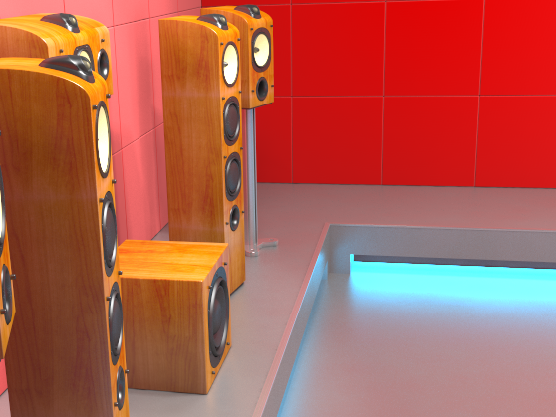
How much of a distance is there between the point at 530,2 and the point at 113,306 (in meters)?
3.46

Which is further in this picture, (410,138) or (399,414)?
(410,138)

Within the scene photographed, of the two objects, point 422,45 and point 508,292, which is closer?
point 508,292

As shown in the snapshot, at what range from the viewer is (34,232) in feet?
5.84

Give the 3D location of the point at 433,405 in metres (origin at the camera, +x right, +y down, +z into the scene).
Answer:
(0.53, 0.67, 3.06)

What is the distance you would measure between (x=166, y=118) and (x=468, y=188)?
2247 mm

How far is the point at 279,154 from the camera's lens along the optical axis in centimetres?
508

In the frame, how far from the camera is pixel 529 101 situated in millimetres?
4801

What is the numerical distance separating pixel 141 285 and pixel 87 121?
2.94ft

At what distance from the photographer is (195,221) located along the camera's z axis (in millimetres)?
3292

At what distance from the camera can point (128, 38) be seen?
368 cm

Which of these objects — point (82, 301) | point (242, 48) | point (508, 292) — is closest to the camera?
point (82, 301)

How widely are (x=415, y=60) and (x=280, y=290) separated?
1918 mm

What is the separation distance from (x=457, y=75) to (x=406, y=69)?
0.27m

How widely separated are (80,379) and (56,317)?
15 cm

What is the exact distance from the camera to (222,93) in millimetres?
3149

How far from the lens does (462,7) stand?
186 inches

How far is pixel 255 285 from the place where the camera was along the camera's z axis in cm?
349

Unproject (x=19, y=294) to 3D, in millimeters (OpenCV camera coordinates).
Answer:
(-543, 180, 1814)

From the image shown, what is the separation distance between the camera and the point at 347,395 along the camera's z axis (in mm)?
3125

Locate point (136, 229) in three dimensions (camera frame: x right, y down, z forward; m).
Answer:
(-0.62, 0.09, 3.85)

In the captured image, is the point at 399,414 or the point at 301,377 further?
the point at 301,377

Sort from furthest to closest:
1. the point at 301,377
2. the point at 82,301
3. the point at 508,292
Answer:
the point at 508,292 > the point at 301,377 > the point at 82,301
